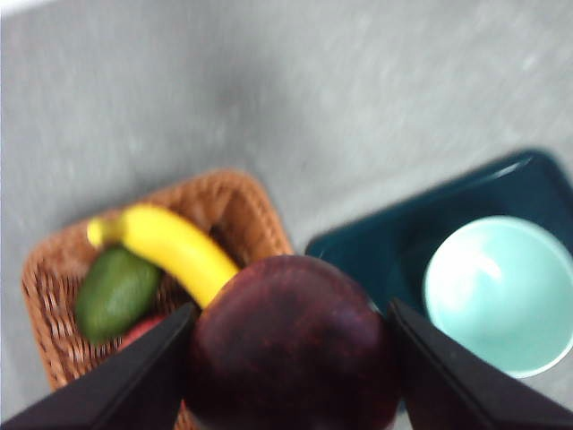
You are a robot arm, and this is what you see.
Q1. Between point (396, 167) and point (218, 348), which is nearer the lens?
A1. point (218, 348)

Q2. From where this photo was taken, how far away is point (362, 125)? Use mm.
A2. roughly 414 mm

Q3. Please tell me whether point (143, 314) or point (393, 407) is farther from the camera.
A3. point (143, 314)

Q4. How far is point (159, 326) from where the picture was taken? Use mm.
A4. roughly 105 mm

